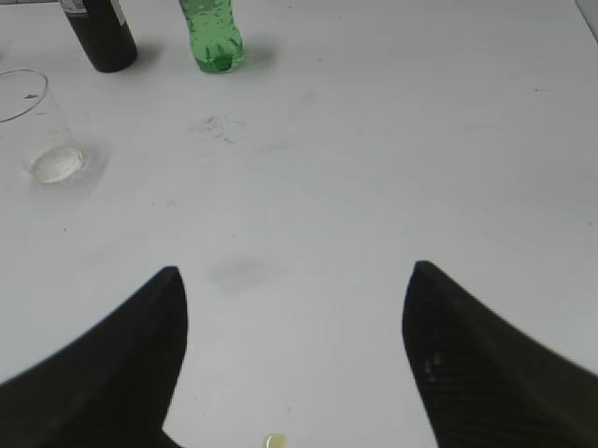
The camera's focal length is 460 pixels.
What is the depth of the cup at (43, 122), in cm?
43.9
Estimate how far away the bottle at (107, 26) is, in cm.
52.3
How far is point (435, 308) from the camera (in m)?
0.10
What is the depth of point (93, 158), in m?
0.47
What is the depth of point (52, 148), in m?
0.43
